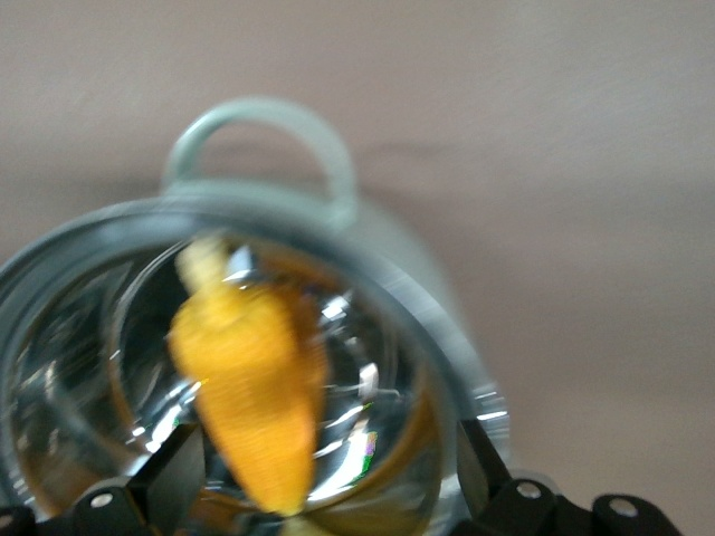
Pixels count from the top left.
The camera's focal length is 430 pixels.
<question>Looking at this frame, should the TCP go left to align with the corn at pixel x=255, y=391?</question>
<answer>yes</answer>
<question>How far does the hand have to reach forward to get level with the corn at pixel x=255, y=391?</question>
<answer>Only counting the approach direction, the corn at pixel x=255, y=391 is forward of the fingertip plane by 1 inch.</answer>
